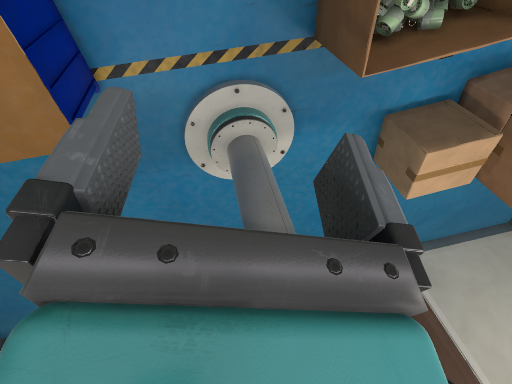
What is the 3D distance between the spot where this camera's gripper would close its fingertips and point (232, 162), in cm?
96.4

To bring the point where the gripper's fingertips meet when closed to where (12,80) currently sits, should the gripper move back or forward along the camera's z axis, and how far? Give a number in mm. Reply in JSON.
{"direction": "forward", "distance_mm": 513}

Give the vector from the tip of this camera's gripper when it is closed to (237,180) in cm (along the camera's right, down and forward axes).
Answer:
(-6.3, -2.1, 87.3)

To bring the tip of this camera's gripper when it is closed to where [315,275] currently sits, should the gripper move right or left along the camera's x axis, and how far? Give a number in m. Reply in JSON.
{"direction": "right", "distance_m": 0.023}

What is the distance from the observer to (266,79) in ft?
3.724

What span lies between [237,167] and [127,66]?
0.565 meters

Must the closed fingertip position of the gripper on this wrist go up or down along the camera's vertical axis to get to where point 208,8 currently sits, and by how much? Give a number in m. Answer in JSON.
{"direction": "up", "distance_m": 0.622}

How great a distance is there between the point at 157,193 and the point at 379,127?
1.312m

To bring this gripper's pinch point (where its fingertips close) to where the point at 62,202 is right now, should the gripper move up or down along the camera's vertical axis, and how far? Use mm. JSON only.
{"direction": "down", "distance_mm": 27}

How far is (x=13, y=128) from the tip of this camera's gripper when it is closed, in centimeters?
90.7

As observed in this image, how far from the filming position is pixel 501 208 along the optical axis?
2.524 metres

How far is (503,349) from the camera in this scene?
6.657ft

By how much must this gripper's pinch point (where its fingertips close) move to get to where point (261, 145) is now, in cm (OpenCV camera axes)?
(3.2, -18.3, 102.2)

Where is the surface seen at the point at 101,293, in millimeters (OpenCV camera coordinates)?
(-31, 21, 53)

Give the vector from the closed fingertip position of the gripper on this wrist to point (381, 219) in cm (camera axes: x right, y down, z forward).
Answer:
(5.4, 3.4, -3.4)

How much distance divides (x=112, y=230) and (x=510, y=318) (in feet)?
10.509

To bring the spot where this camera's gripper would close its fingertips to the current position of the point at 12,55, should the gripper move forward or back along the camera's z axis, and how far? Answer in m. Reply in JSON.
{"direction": "forward", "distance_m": 0.478}

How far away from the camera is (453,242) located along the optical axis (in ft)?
8.761

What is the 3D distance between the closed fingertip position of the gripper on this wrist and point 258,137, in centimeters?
106.9

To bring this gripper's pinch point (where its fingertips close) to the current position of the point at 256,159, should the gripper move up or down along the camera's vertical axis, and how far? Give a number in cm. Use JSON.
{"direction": "up", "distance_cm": 10.6}
